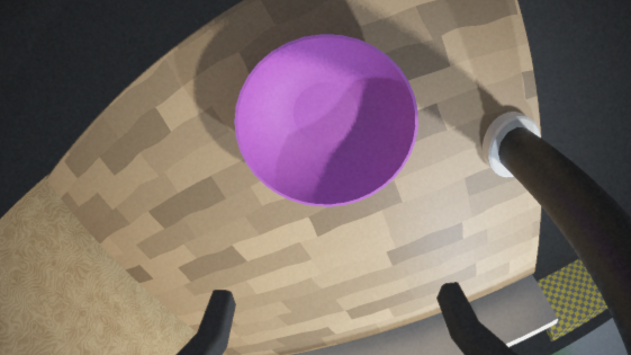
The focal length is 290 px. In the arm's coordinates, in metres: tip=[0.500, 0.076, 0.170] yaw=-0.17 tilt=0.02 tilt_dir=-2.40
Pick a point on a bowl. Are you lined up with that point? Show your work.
Bowl: pixel (326, 120)
Where the gripper would land: (324, 122)
Gap right in the picture ≈ 0.002 m
Gap up in the picture ≈ 0.003 m
Picture right, in the arm's axes = (cos(yaw), sin(yaw)) = (cos(-0.17), sin(-0.17)) = (0.986, -0.169)
Picture up, in the arm's axes = (-sin(yaw), cos(yaw)) = (0.169, 0.986)
Move = gap right * picture right + gap up * picture up = 0.002 * (0.986, -0.169) + 0.003 * (0.169, 0.986) = (0.002, 0.003) m
Goal = tip + move = (0.500, 0.076) + (0.002, 0.003) = (0.502, 0.079) m
Length of the move = sqrt(0.002^2 + 0.003^2) = 0.004 m
Lined up (within 0.02 m)? 0.004 < 0.02, so yes
